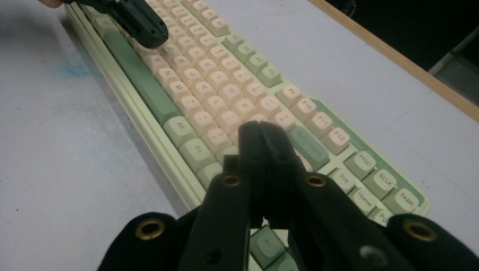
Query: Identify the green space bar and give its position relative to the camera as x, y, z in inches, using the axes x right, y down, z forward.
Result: (-2.2, -0.8, 7.3)
